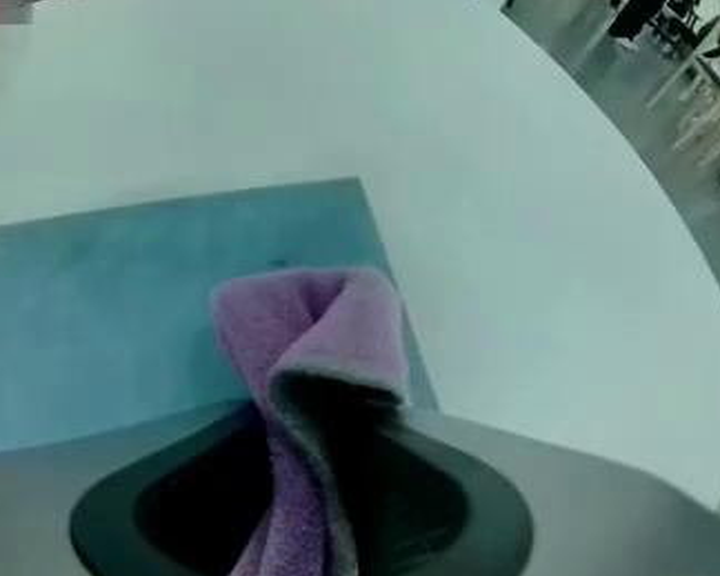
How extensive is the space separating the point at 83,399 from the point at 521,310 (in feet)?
0.693

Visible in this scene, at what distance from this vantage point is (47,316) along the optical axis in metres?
0.107

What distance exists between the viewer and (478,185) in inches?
8.15

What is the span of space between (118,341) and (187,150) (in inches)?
4.26

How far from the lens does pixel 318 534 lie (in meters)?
0.098

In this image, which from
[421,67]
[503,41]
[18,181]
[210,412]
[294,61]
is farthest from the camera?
[503,41]

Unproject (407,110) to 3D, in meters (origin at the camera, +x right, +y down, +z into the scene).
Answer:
(0.037, -0.124, 0.217)

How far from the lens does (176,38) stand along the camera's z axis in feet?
0.620

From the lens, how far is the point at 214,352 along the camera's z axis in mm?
126

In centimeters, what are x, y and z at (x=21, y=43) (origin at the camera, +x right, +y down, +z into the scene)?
(-27.9, -19.6, 14.5)

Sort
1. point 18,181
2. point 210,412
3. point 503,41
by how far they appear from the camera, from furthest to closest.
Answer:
1. point 503,41
2. point 18,181
3. point 210,412

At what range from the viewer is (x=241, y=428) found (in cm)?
8.8

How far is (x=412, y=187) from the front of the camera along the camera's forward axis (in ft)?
0.625

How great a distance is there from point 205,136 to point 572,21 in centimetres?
322.0

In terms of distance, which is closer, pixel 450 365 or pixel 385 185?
pixel 450 365

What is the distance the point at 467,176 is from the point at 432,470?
0.182 meters

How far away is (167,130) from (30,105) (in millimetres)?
110

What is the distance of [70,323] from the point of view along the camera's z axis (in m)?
0.110

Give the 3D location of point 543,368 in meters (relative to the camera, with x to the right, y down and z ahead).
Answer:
(0.098, 0.044, 0.173)

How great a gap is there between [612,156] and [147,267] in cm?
39.1

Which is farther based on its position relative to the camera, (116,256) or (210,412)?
(116,256)

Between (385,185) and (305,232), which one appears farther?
(385,185)

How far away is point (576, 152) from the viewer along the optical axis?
260 mm
